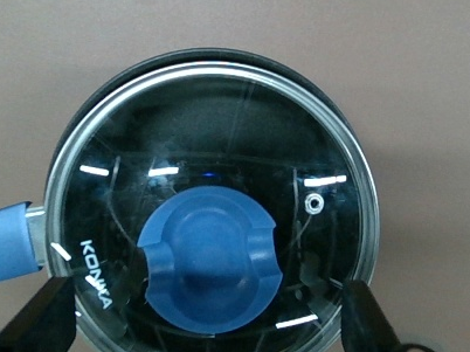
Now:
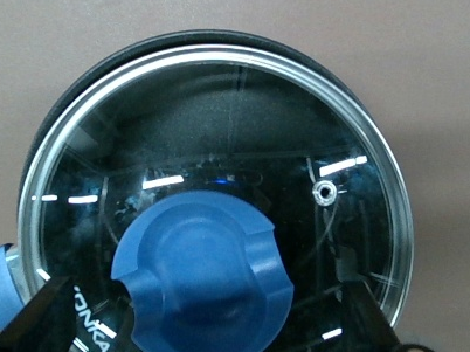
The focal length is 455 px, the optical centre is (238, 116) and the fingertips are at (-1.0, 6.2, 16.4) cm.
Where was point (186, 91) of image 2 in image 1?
[199, 94]
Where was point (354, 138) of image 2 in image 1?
[342, 160]
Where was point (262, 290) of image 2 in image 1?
[256, 274]
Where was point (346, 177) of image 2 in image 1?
[331, 193]
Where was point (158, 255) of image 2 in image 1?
[176, 233]
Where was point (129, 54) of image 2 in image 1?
[164, 60]
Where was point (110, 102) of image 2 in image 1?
[137, 97]
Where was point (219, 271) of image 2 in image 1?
[223, 253]
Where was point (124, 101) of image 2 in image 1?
[146, 96]
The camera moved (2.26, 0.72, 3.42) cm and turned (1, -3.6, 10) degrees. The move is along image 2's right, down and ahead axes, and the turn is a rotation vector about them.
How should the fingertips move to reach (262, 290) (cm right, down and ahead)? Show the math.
In image 1: (256, 274)
Lens distortion: small
With the camera's turn undone = (256, 274) rotated by (-1, 3.6, -10) degrees = (313, 276)
Parallax in x = 313 − 262 = 51 px
Pixels from centre = 313 − 238 = 75 px
Depth = (focal length × move right − pixels from centre × move ahead) ÷ parallax = (455 × 2.26 − 75 × 3.42) ÷ 51 = (1028.3 − 256.5) ÷ 51 = 771.8 ÷ 51 = 15.1 cm
Right of the camera = (x − centre x) × depth ÷ focal length = (262 − 238) × 15.1 ÷ 455 = 0.8 cm
Down from the camera = (y − centre y) × depth ÷ focal length = (290 − 116) × 15.1 ÷ 455 = 5.8 cm
From the fingertips = (right, down, depth) − fingertips = (0.8, 5.8, 15.1) − (-1.0, 6.2, 16.4) = (1.8, -0.4, -1.3) cm
Between the fingers? yes
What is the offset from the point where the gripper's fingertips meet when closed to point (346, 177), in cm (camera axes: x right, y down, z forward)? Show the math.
In image 1: (331, 193)
Lens distortion: small
With the camera's turn undone = (331, 193) rotated by (-1, 3.6, -10) degrees = (374, 182)
Parallax in x = 374 − 346 = 28 px
Pixels from centre = 374 − 238 = 136 px
Depth = (focal length × move right − pixels from centre × move ahead) ÷ parallax = (455 × 2.26 − 136 × 3.42) ÷ 28 = (1028.3 − 465.12) ÷ 28 = 563.18 ÷ 28 = 20.1 cm
Right of the camera = (x − centre x) × depth ÷ focal length = (346 − 238) × 20.1 ÷ 455 = 4.8 cm
Down from the camera = (y − centre y) × depth ÷ focal length = (177 − 116) × 20.1 ÷ 455 = 2.7 cm
From the fingertips = (right, down, depth) − fingertips = (4.8, 2.7, 20.1) − (-1.0, 6.2, 16.4) = (5.8, -3.5, 3.7) cm
Between the fingers? no
